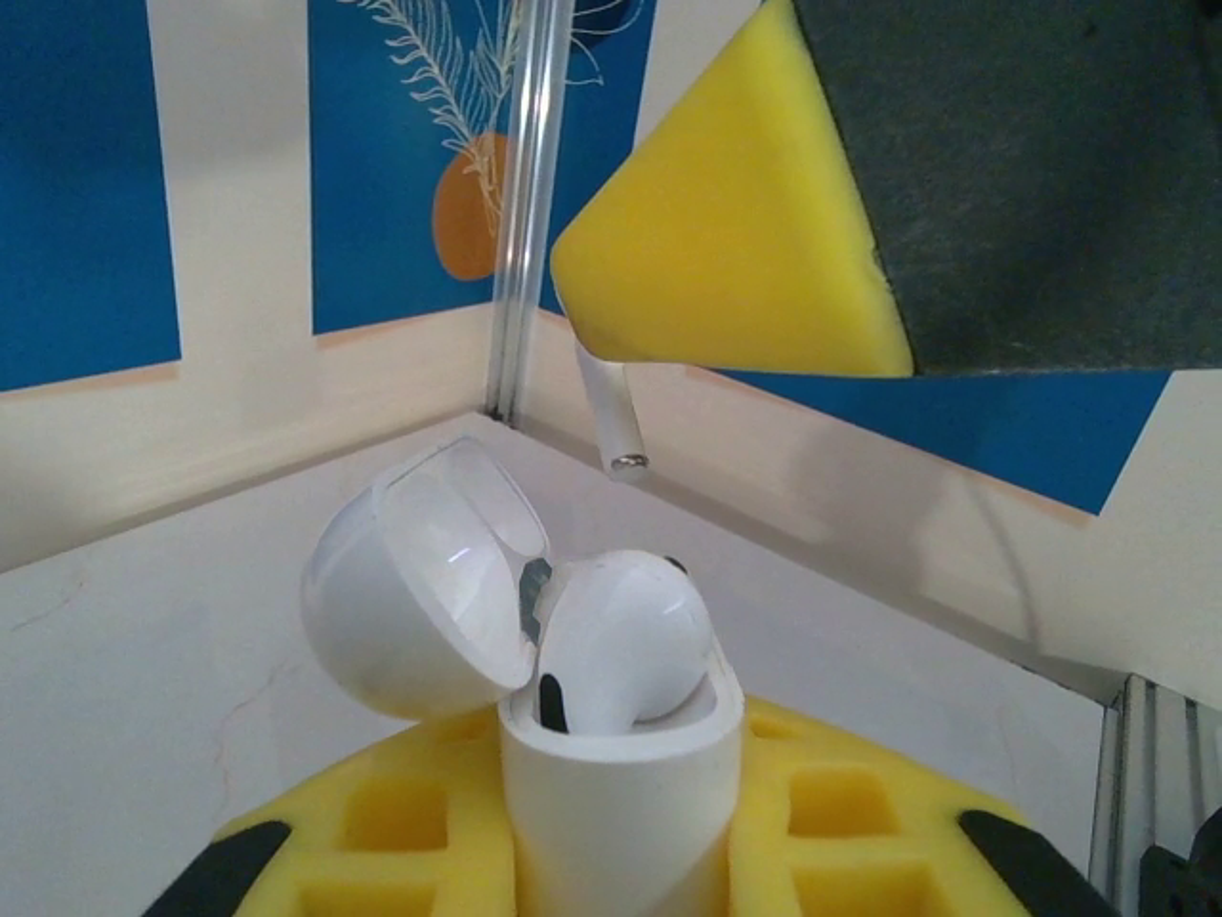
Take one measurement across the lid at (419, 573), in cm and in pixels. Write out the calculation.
Real size ~ 2.0 cm
Endpoints: (374, 482), (485, 704)
Size in the image = sqrt((485 - 374)**2 + (704 - 482)**2) = 248 px
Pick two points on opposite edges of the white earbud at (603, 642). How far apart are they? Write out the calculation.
Real size ~ 1.5 cm
Endpoints: (541, 642), (713, 642)
Size in the image = 713 - 541 = 172 px
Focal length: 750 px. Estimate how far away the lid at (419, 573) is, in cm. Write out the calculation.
Depth = focal length * real size / size in the image = 750 * 2.0 / 248 = 6.0 cm
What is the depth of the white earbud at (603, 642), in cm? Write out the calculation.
Depth = focal length * real size / size in the image = 750 * 1.5 / 172 = 6.5 cm
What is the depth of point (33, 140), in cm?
48.1
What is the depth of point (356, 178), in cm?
68.8
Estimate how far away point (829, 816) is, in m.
0.070
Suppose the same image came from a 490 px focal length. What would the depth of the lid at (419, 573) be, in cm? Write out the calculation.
Depth = focal length * real size / size in the image = 490 * 2.0 / 248 = 4.0 cm
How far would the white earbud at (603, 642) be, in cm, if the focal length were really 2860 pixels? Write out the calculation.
Depth = focal length * real size / size in the image = 2860 * 1.5 / 172 = 24.9 cm
